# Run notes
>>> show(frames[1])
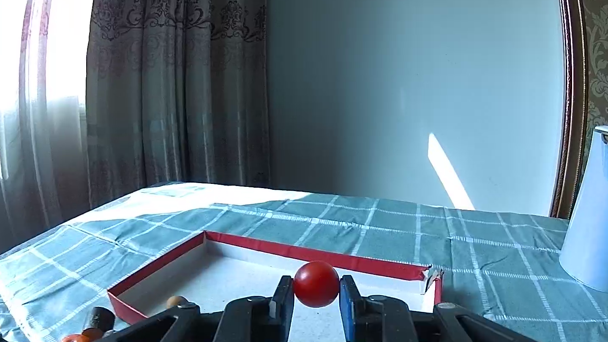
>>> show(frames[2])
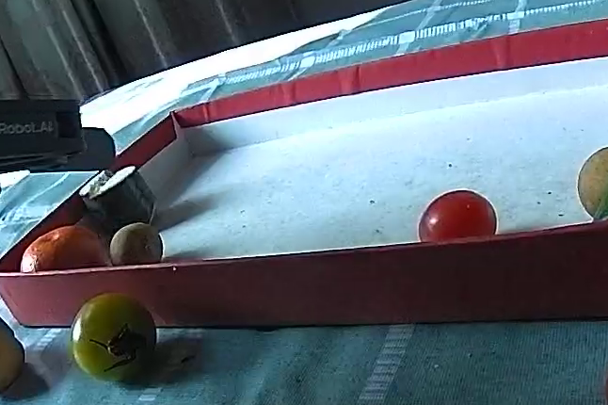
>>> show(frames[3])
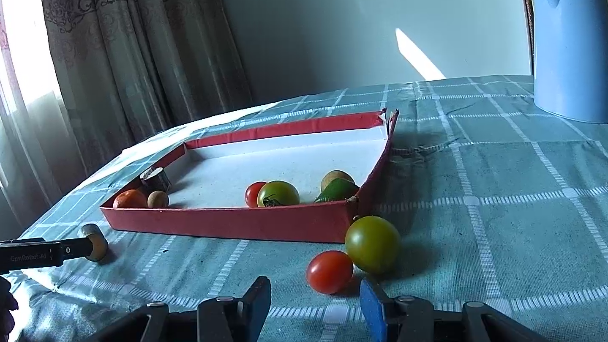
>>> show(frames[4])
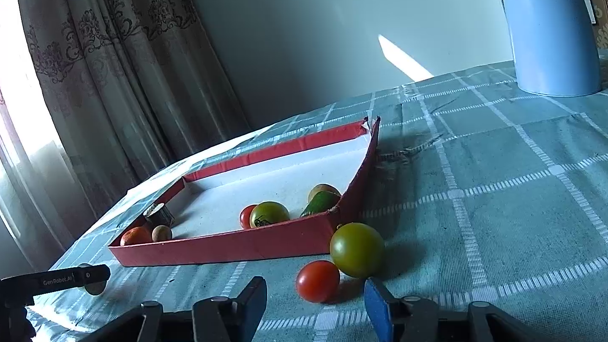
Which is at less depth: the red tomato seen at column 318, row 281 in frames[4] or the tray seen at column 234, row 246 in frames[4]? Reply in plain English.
Of the red tomato seen at column 318, row 281 in frames[4] and the tray seen at column 234, row 246 in frames[4], the shallower in depth is the red tomato.
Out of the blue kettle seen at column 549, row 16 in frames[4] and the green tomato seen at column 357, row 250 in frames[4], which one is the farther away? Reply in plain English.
Of the pair the blue kettle seen at column 549, row 16 in frames[4] and the green tomato seen at column 357, row 250 in frames[4], the one farther out is the blue kettle.
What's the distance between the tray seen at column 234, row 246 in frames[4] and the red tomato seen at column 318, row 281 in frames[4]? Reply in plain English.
The distance from the tray seen at column 234, row 246 in frames[4] to the red tomato seen at column 318, row 281 in frames[4] is 0.096 m.
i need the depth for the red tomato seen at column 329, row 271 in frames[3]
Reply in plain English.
The z-distance from the camera to the red tomato seen at column 329, row 271 in frames[3] is 0.176 m.
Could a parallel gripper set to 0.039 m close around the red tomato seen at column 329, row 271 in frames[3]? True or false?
true
